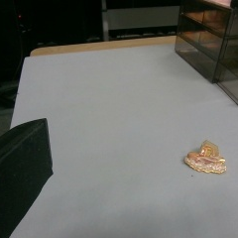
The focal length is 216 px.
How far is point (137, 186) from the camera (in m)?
0.19
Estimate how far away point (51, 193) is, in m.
0.19
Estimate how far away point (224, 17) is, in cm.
28.0
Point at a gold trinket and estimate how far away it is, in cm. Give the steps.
Location: (205, 160)
Edges: (184, 157), (222, 157)
Apparent span = 222 - 184 = 38 px
Real span: about 3.7 cm
Depth = focal length * real span / apparent span = 216 * 3.7 / 38 = 21.0 cm
